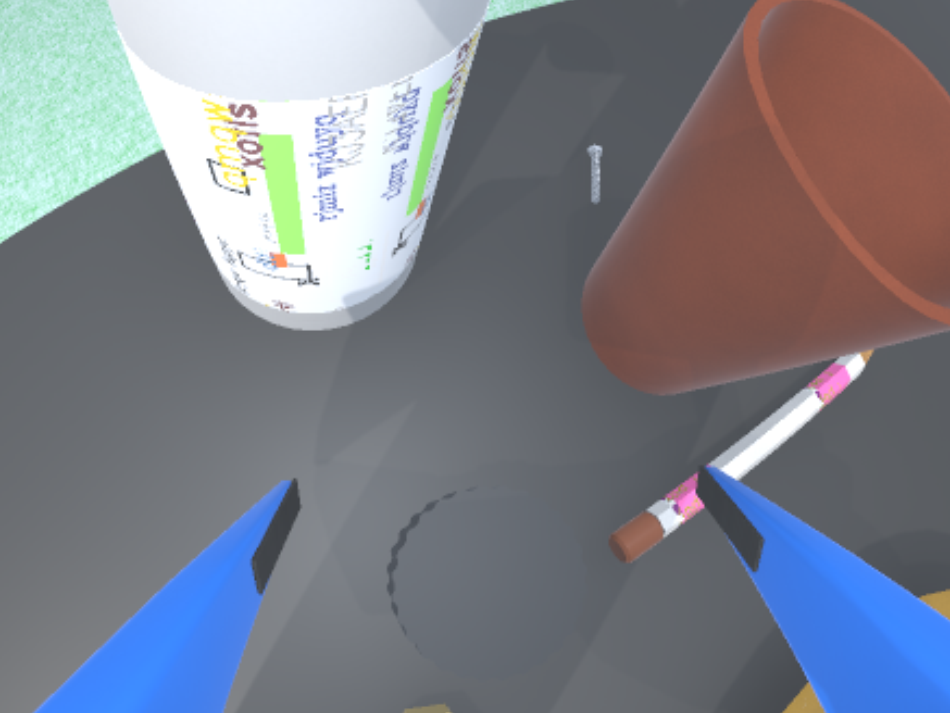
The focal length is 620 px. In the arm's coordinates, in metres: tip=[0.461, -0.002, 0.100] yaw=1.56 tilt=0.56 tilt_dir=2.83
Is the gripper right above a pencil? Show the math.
Pencil: at (735, 459)
Spot straight below the gripper: (499, 490)
Gap right in the picture ≈ 0.079 m
Gap up in the picture ≈ 0.007 m
Picture right, in the arm's axes = (cos(yaw), sin(yaw)) = (cos(1.56), sin(1.56)) = (0.011, 1.000)
Picture up, in the arm's axes = (-sin(yaw), cos(yaw)) = (-1.000, 0.011)
Move = gap right × picture right + gap up × picture up = 0.079 × (0.011, 1.000) + 0.007 × (-1.000, 0.011) = (-0.006, 0.079) m
Target = tip + move = (0.461, -0.002) + (-0.006, 0.079) = (0.455, 0.077) m
Length of the move = √((-0.006)² + 0.079²) = 0.079 m
Lined up (within 0.02 m)? 0.079 ≥ 0.02, so no
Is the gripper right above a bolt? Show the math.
Bolt: at (594, 172)
Spot straight below the gripper: (499, 490)
Gap right in the picture ≈ 0.042 m
Gap up in the picture ≈ 0.105 m
Picture right, in the arm's axes = (cos(yaw), sin(yaw)) = (cos(1.56), sin(1.56)) = (0.011, 1.000)
Picture up, in the arm's axes = (-sin(yaw), cos(yaw)) = (-1.000, 0.011)
Move = gap right × picture right + gap up × picture up = 0.042 × (0.011, 1.000) + 0.105 × (-1.000, 0.011) = (-0.105, 0.043) m
Target = tip + move = (0.461, -0.002) + (-0.105, 0.043) = (0.356, 0.041) m
Length of the move = √((-0.105)² + 0.043²) = 0.113 m
Lined up (within 0.02 m)? 0.113 ≥ 0.02, so no
